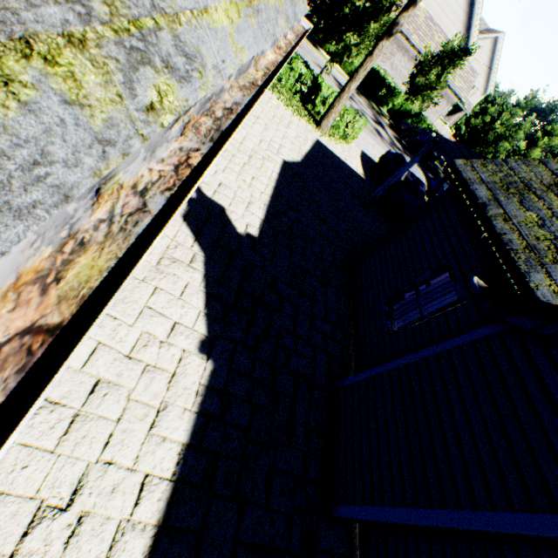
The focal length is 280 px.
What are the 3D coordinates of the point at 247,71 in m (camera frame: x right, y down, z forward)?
(-0.27, -1.74, 2.34)

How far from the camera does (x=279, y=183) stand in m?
8.42

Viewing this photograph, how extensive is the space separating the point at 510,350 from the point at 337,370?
313cm

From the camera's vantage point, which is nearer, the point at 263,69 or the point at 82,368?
the point at 263,69

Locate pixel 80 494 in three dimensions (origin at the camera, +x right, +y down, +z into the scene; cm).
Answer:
(-201, 219, 283)

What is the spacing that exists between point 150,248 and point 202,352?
149 inches

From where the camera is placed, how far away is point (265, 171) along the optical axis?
8.30 m

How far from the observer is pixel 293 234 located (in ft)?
24.5

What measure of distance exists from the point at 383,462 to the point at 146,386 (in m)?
3.39

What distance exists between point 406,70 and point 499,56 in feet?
75.0

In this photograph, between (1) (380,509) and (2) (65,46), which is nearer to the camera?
(2) (65,46)

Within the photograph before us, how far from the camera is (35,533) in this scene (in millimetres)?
2553

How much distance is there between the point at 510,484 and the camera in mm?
2713

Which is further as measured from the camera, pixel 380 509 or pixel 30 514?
pixel 380 509

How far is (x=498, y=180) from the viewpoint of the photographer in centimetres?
569

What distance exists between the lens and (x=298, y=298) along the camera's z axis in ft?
20.5

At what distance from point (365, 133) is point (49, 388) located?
21.0 m

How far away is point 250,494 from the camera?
12.2 ft

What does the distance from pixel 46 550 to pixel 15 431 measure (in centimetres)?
341

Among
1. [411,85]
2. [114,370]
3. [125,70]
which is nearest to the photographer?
[125,70]

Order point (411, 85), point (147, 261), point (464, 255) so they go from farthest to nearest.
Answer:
point (411, 85) → point (464, 255) → point (147, 261)

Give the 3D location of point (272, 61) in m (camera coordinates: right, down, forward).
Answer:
(-0.07, -2.34, 3.00)

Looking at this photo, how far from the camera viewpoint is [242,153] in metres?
8.11
